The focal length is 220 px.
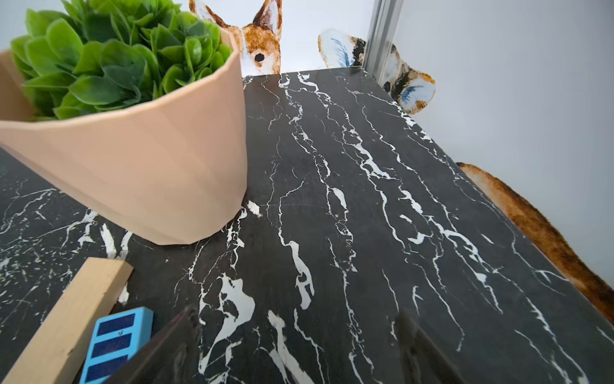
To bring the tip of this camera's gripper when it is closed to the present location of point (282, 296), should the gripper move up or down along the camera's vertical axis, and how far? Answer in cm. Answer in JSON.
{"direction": "down", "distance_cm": 2.0}

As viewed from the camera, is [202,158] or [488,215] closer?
[202,158]

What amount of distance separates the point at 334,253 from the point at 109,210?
0.518 feet

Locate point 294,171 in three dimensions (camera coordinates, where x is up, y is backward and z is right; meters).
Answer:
(0.024, -0.241, -0.005)

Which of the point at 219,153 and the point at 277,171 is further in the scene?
the point at 277,171

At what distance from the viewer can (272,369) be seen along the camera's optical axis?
13.6 centimetres

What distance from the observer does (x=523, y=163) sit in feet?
0.76

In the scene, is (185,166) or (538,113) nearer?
(185,166)

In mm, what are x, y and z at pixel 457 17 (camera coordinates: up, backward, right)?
(213, -277, 206)

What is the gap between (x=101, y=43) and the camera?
0.369 ft

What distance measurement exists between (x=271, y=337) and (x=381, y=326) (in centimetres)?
7.6

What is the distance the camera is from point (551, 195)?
21.3cm

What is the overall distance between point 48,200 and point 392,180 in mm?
352

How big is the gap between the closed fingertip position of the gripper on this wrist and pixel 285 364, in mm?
66

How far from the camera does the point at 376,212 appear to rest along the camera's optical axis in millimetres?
209

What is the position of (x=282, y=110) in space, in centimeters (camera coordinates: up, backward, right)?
(11.5, -31.6, -2.3)

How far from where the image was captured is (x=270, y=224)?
0.654ft

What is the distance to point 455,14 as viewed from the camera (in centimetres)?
27.9

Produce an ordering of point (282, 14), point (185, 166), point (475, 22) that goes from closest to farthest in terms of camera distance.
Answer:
point (185, 166) < point (475, 22) < point (282, 14)

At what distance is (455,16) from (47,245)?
0.50 metres

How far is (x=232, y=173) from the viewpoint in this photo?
0.16 meters

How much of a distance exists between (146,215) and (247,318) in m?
0.09

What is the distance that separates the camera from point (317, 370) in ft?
0.45

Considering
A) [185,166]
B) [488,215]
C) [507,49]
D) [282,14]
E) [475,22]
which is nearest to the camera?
[185,166]

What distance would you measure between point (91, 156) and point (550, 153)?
35.6 centimetres

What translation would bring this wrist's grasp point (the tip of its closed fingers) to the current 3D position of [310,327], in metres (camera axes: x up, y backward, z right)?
(-0.035, -0.054, 0.008)

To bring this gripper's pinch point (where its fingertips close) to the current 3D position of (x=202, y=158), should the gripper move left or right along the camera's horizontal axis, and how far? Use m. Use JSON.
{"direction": "left", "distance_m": 0.056}
